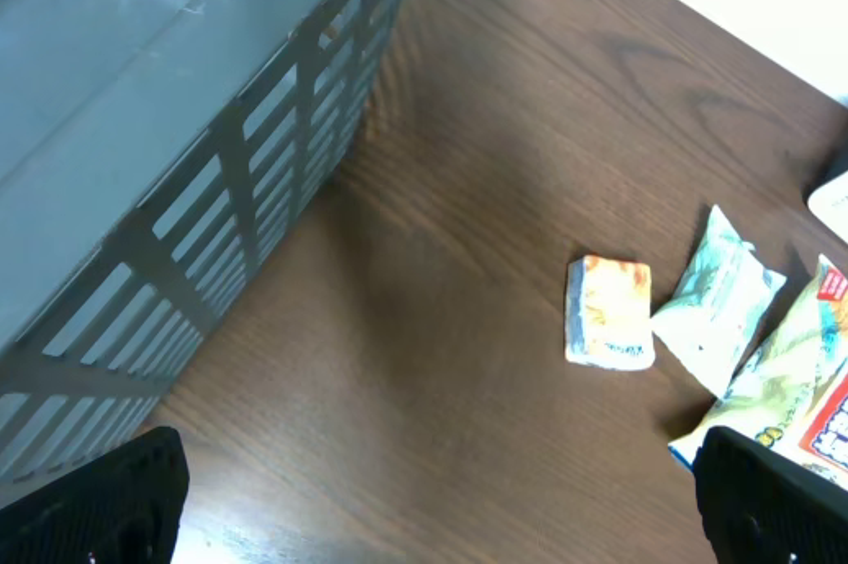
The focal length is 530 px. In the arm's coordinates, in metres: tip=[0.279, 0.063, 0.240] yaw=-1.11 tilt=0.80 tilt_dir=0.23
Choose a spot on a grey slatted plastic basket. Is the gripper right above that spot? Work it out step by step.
Grey slatted plastic basket: at (102, 221)
Spot straight below the gripper: (336, 448)
Gap right in the picture ≈ -0.055 m
Gap up in the picture ≈ 0.034 m
Picture right, in the arm's axes = (cos(yaw), sin(yaw)) = (cos(-1.11), sin(-1.11)) = (0.445, -0.896)
Picture up, in the arm's axes = (-sin(yaw), cos(yaw)) = (0.896, 0.445)
Move = gap right × picture right + gap up × picture up = -0.055 × (0.445, -0.896) + 0.034 × (0.896, 0.445) = (0.006, 0.064) m
Target = tip + move = (0.279, 0.063) + (0.006, 0.064) = (0.285, 0.127) m
Distance to move = √(0.006² + 0.064²) = 0.064 m
Lined up (within 0.02 m)? 0.064 ≥ 0.02, so no
